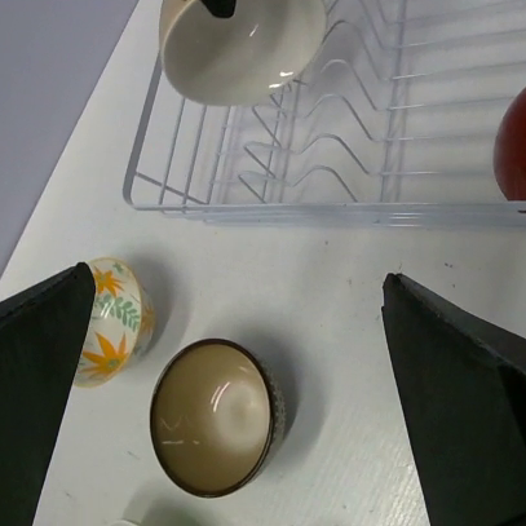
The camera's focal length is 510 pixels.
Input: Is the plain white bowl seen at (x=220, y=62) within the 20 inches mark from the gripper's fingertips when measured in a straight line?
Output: Yes.
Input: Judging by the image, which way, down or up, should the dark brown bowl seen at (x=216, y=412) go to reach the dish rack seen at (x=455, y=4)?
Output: Up.
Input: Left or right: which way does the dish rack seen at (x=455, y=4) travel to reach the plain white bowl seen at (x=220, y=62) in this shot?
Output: Left.
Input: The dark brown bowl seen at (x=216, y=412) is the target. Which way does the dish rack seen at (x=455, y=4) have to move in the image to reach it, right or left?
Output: Left.
